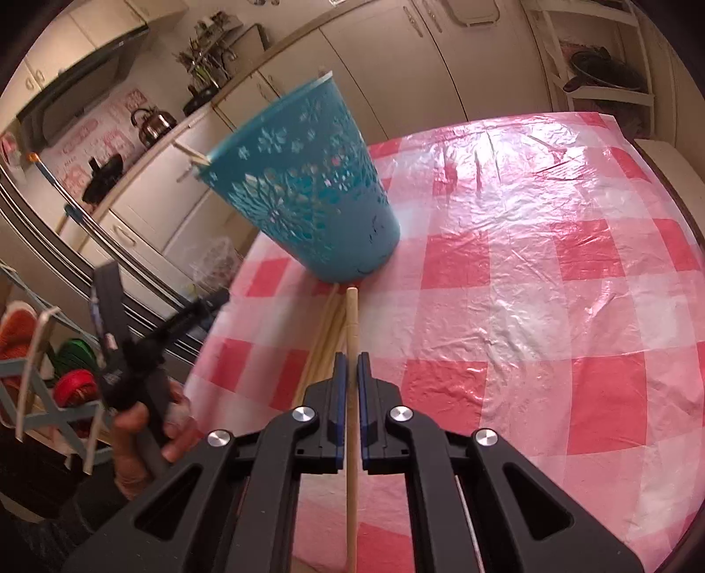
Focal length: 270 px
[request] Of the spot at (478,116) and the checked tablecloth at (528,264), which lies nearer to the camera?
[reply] the checked tablecloth at (528,264)
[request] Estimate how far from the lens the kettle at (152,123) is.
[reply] 0.953 m
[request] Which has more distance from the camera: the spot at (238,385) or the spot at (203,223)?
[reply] the spot at (203,223)
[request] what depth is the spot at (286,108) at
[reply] 0.123 m
